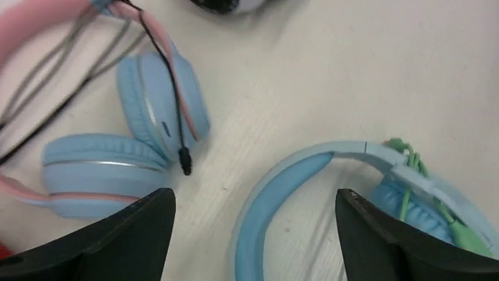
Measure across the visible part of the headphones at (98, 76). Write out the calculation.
Actual size ~ 16.9 cm
Edge pixels: (9, 194), (147, 12)
Size in the image = sqrt((147 - 9)**2 + (194 - 12)**2) = 228 px
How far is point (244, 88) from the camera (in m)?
0.328
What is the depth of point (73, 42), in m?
0.312
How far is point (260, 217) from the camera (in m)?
0.258
